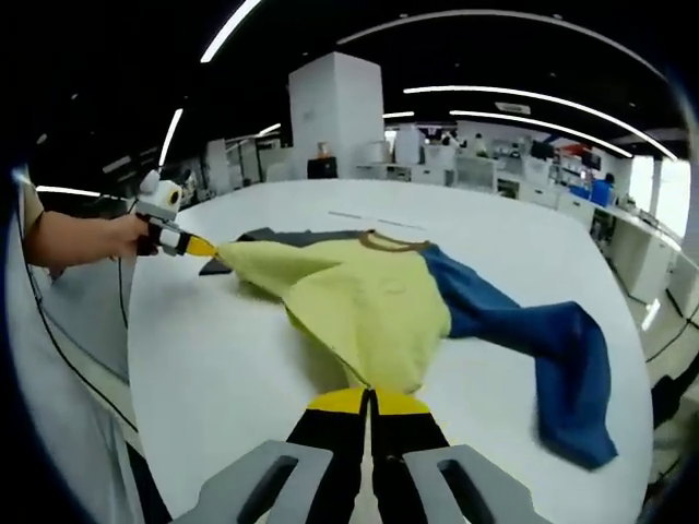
(1) Pixel x=488, y=135 and the blue sleeve @ x=535, y=338: which one is nearer to the camera?
Solution: blue sleeve @ x=535, y=338
(2) So which is further, pixel x=275, y=368 or pixel x=243, y=175?
Solution: pixel x=243, y=175
(3) Of the two, pixel x=401, y=157 and pixel x=398, y=281, which is closest to the camera?
Solution: pixel x=398, y=281
